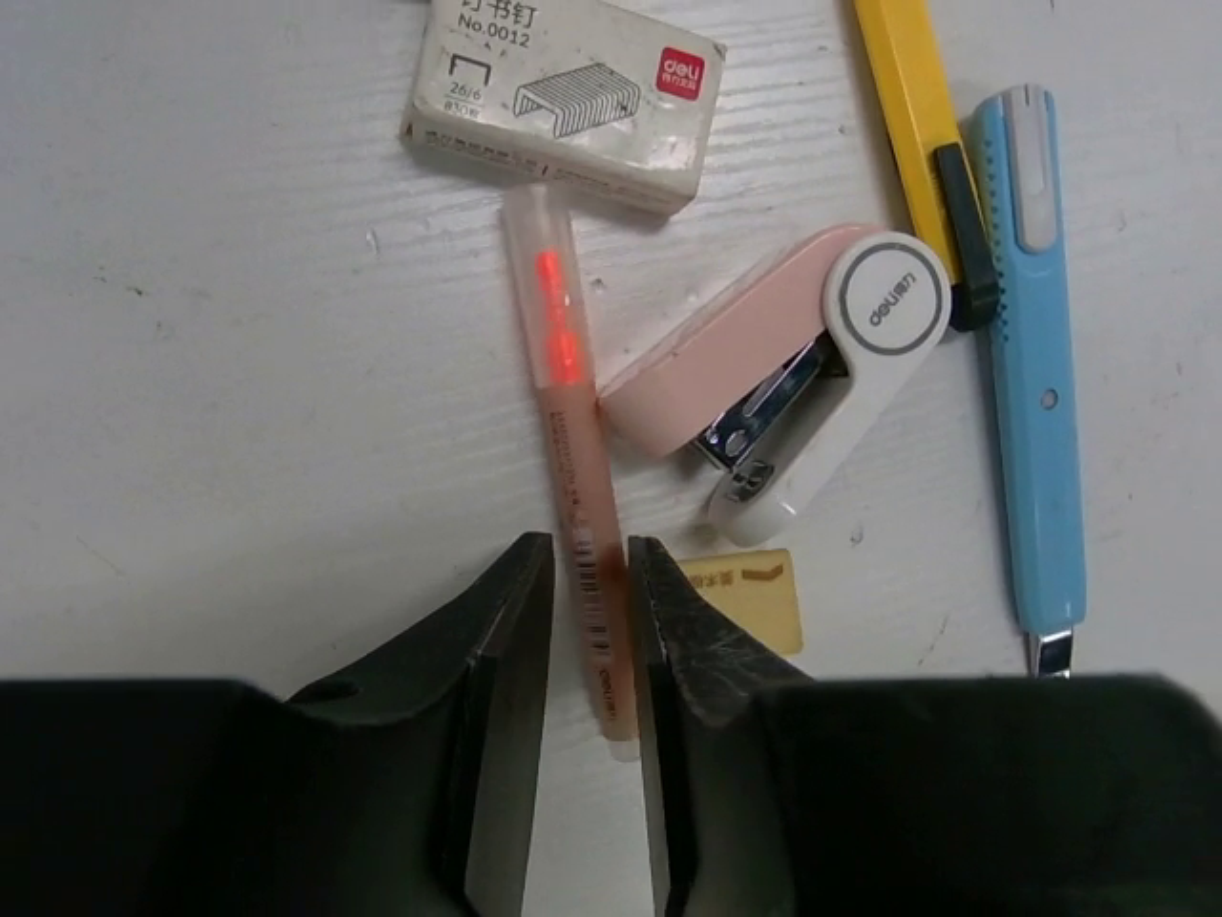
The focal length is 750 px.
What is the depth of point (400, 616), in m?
0.152
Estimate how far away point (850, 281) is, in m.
0.138
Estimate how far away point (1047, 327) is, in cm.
16.5
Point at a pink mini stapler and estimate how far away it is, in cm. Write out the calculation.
Position in the image: (850, 310)
Edges: (700, 451), (914, 238)
Apparent size = √((914 − 700)² + (451 − 238)²) = 302 px
True size ≈ 5.7 cm
Distance from the camera = focal length × true size / apparent size = 750 × 5.7 / 302 = 14.2 cm
